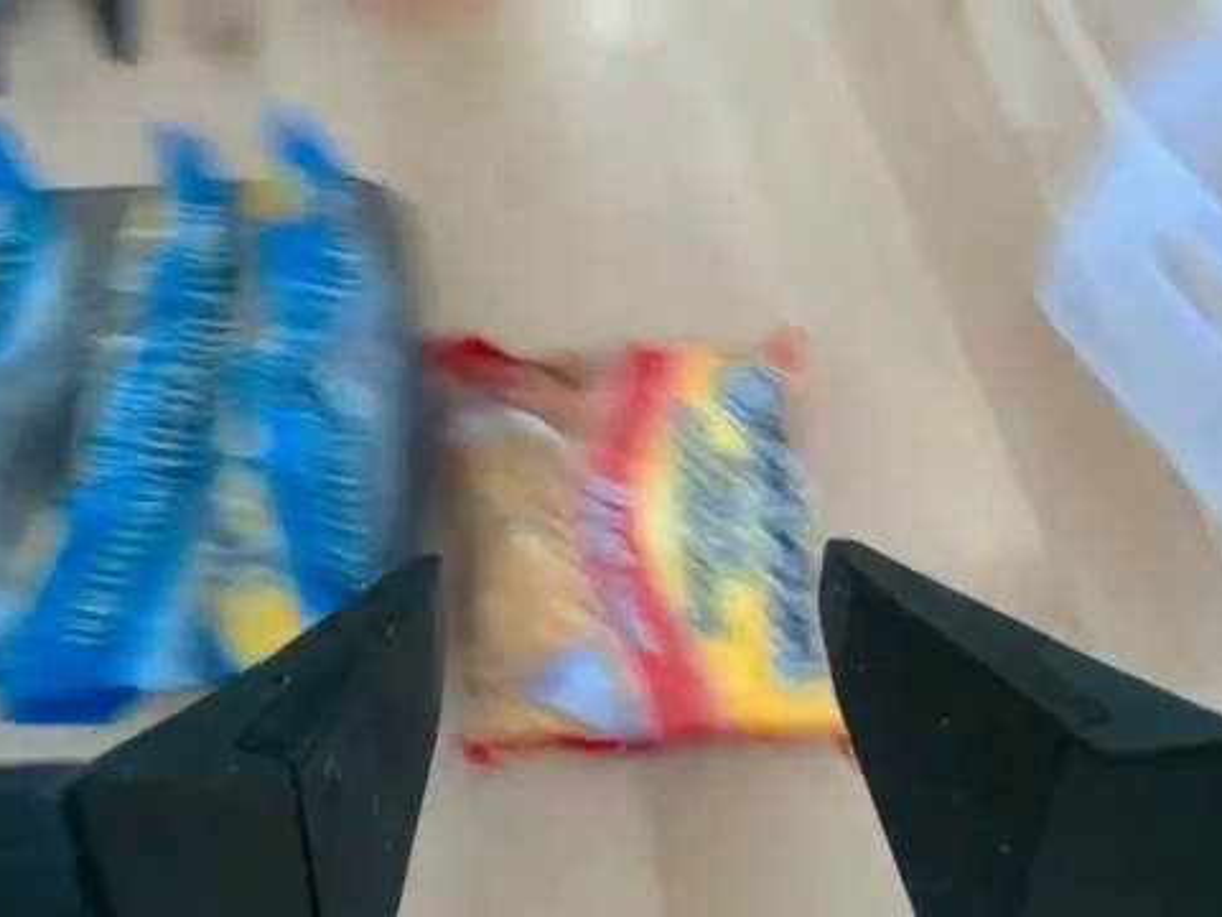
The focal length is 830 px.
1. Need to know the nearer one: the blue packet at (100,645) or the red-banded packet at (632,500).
blue packet
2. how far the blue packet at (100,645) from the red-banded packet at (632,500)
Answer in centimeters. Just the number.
14.0
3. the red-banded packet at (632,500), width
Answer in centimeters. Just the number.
10.1
